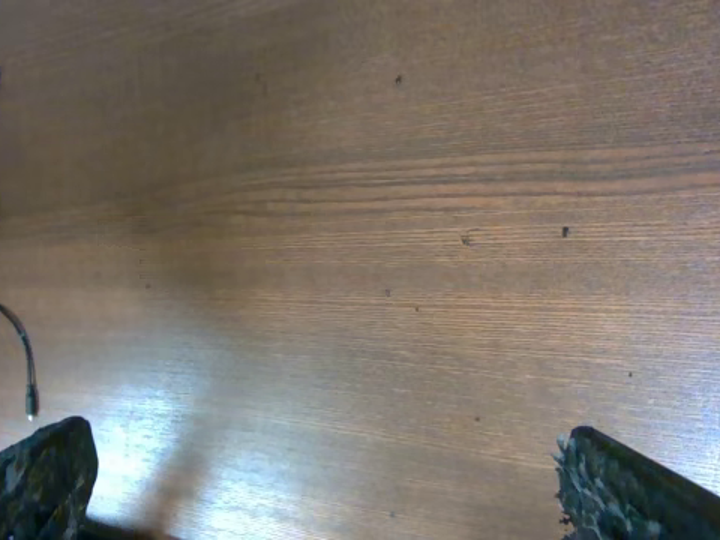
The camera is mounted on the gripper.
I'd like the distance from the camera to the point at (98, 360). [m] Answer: approximately 0.482 m
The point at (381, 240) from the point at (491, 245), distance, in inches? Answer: approximately 3.1 in
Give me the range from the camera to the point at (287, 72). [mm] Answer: approximately 378 mm
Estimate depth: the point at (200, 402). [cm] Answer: approximately 43.6 cm
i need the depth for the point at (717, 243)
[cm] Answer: approximately 28.6 cm
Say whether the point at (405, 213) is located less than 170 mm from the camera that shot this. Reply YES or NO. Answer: NO
